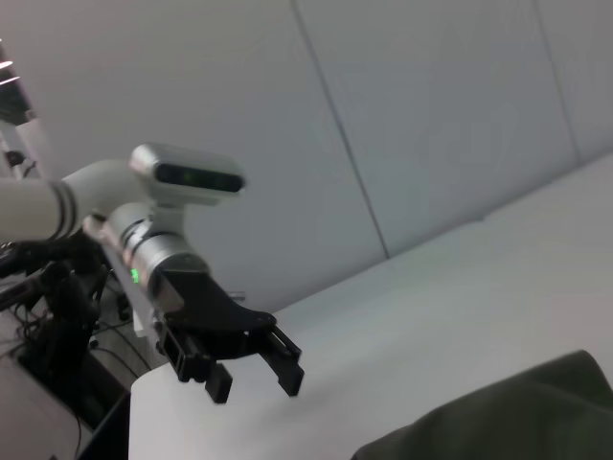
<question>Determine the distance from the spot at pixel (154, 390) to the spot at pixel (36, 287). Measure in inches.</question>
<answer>~33.8 inches</answer>
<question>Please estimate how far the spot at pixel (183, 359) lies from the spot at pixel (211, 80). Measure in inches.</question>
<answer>~19.5 inches</answer>
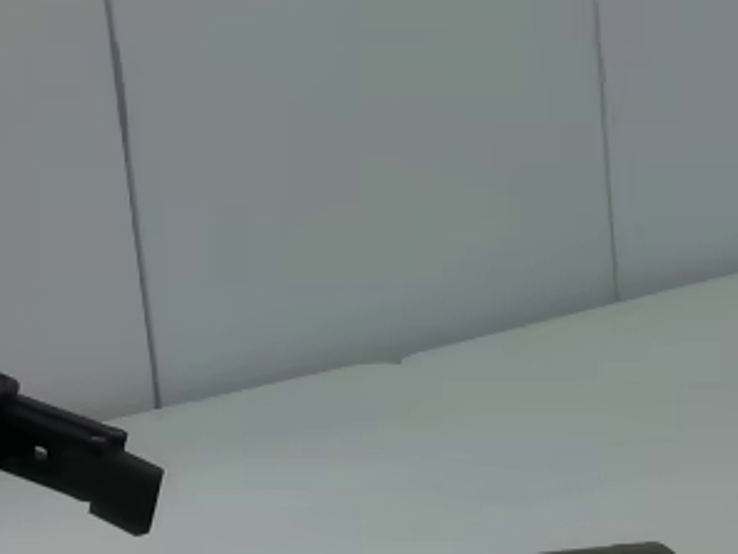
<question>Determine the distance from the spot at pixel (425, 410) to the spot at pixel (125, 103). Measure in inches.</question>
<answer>~10.6 inches</answer>
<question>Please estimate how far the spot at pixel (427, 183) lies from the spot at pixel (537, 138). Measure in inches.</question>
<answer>~4.0 inches</answer>
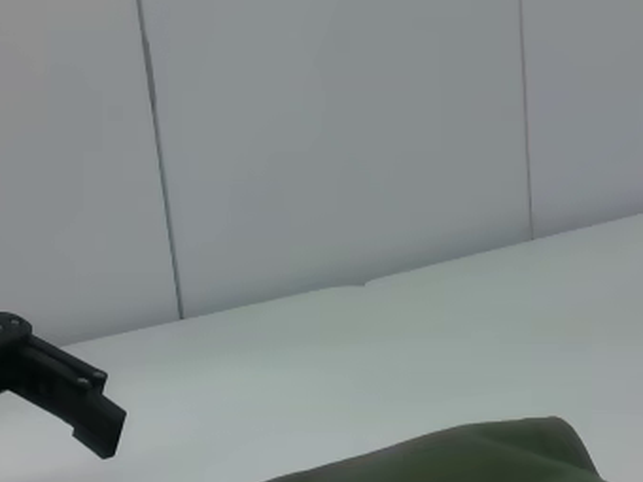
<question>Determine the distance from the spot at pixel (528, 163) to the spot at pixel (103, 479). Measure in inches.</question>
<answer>~26.1 inches</answer>
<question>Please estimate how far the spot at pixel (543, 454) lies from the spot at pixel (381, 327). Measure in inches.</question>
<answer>~16.4 inches</answer>
